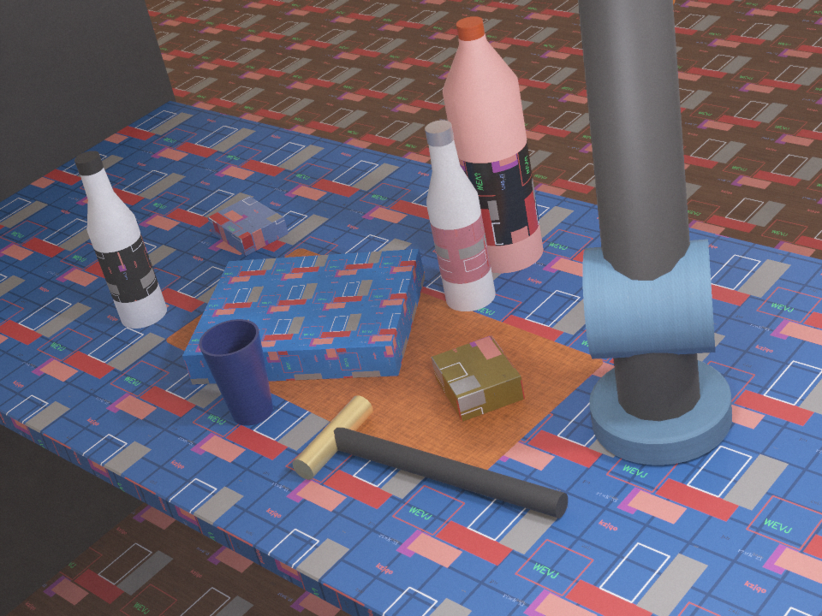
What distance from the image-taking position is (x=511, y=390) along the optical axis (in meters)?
1.394

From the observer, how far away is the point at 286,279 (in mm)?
1609

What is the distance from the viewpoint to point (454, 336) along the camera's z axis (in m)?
1.523

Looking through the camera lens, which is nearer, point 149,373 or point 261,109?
point 149,373

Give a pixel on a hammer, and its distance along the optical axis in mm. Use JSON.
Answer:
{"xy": [419, 463], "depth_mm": 1319}

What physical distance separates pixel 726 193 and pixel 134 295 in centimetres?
167.4

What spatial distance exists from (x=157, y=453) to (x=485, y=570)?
1.397ft

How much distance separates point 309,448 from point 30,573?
109.8 cm

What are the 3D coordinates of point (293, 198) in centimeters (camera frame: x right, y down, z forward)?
(-16.7, -15.5, 186.6)

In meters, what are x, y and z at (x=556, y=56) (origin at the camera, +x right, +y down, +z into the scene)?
(0.404, -0.700, 3.665)

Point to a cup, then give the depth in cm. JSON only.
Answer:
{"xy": [239, 369], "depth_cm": 140.4}

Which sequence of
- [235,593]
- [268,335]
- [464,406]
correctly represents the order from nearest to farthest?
1. [464,406]
2. [268,335]
3. [235,593]

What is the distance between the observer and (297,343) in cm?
149.2

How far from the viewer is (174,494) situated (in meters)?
1.384

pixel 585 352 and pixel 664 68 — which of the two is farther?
pixel 585 352

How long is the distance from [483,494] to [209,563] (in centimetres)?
108.6

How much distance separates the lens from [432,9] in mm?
4110

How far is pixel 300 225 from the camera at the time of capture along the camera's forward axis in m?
1.801

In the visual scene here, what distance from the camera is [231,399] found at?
1435 millimetres
